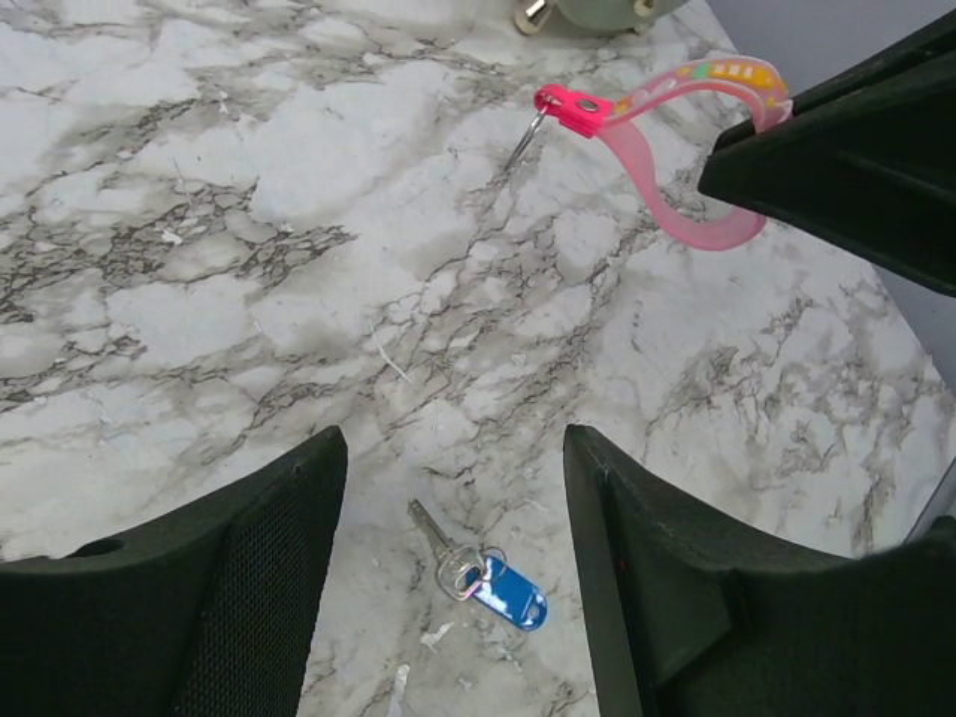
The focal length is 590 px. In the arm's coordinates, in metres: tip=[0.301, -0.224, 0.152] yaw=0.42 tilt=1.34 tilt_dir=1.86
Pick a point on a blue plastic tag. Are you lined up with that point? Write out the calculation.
Blue plastic tag: at (505, 593)
Spot straight below the gripper: (320, 526)
Error right in the picture ~ 0.093 m
Error up in the picture ~ -0.026 m
Picture right, in the arm's axes = (cos(yaw), sin(yaw)) = (cos(0.42), sin(0.42)) = (0.913, 0.408)
Picture up, in the arm's axes = (-sin(yaw), cos(yaw)) = (-0.408, 0.913)
Move = error right * picture right + error up * picture up = 0.093 * (0.913, 0.408) + (-0.026) * (-0.408, 0.913) = (0.096, 0.014) m
New position = tip + move = (0.301, -0.224) + (0.096, 0.014) = (0.397, -0.210) m
Distance to move = sqrt(0.096**2 + 0.014**2) = 0.097 m
Lined up (within 0.02 m)? 0.097 >= 0.02, so no
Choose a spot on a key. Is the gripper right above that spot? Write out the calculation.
Key: at (459, 574)
Spot straight below the gripper: (320, 526)
Error right in the picture ~ 0.069 m
Error up in the picture ~ -0.018 m
Picture right, in the arm's axes = (cos(yaw), sin(yaw)) = (cos(0.42), sin(0.42)) = (0.913, 0.408)
Picture up, in the arm's axes = (-sin(yaw), cos(yaw)) = (-0.408, 0.913)
Move = error right * picture right + error up * picture up = 0.069 * (0.913, 0.408) + (-0.018) * (-0.408, 0.913) = (0.070, 0.012) m
New position = tip + move = (0.301, -0.224) + (0.070, 0.012) = (0.371, -0.212) m
Distance to move = sqrt(0.070**2 + 0.012**2) = 0.071 m
Lined up (within 0.02 m)? 0.071 >= 0.02, so no
